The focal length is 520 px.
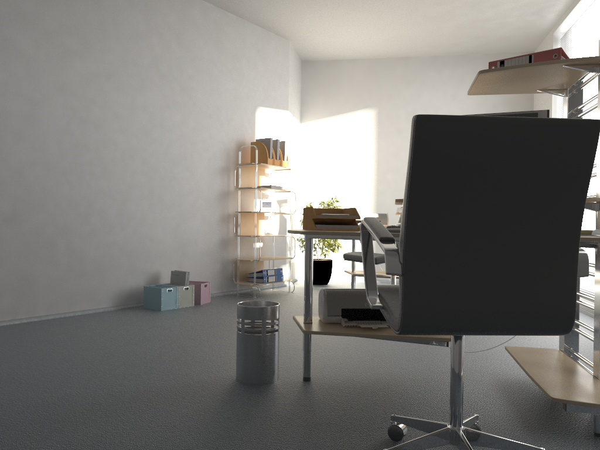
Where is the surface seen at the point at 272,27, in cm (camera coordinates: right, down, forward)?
(-32, -225, 590)

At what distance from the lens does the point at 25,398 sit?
2.21 meters

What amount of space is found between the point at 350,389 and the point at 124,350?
1.44m

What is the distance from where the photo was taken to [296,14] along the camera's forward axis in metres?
5.54

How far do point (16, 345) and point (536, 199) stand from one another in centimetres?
303

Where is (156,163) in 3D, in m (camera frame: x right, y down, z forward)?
(-1.33, -0.56, 4.79)

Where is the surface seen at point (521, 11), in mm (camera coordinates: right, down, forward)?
(2282, -2204, 5362)

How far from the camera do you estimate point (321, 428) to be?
76.2 inches

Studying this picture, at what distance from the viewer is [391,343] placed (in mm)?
3362

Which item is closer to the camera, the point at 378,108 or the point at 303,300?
the point at 303,300

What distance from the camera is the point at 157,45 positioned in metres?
4.78

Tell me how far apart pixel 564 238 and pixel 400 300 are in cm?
48

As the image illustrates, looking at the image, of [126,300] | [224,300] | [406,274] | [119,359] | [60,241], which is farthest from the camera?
[224,300]

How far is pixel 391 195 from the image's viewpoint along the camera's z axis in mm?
6900

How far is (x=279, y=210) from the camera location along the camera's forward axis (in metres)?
6.22

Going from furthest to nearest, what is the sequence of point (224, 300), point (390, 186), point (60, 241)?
1. point (390, 186)
2. point (224, 300)
3. point (60, 241)

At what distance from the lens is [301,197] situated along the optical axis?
7.12 metres

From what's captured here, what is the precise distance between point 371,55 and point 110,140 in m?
3.82

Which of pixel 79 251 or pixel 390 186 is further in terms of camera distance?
pixel 390 186

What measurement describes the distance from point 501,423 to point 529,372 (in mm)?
335

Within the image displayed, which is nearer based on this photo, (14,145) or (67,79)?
(14,145)

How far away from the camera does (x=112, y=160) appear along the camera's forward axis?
14.5 ft

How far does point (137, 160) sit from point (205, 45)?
4.83ft
